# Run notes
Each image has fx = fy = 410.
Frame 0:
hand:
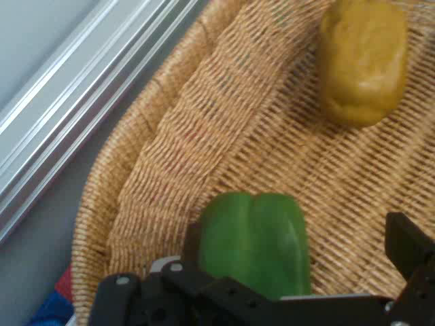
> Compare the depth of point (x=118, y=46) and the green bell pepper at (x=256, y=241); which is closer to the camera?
The green bell pepper at (x=256, y=241).
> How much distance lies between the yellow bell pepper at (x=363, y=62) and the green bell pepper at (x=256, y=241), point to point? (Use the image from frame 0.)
0.125 m.
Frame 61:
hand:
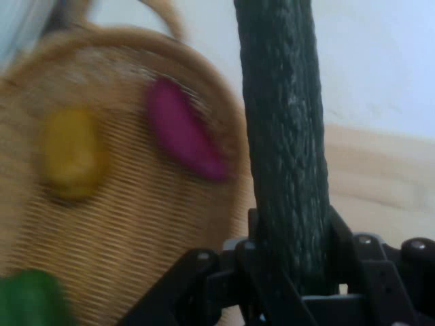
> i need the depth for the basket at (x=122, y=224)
0.379 m.
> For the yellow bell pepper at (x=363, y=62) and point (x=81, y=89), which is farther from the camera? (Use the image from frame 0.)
Point (x=81, y=89).
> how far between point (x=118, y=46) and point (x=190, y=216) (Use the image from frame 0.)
0.133 m.
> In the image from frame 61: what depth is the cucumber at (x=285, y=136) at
0.139 m.
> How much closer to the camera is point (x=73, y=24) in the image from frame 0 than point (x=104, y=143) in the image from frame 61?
0.066 m.
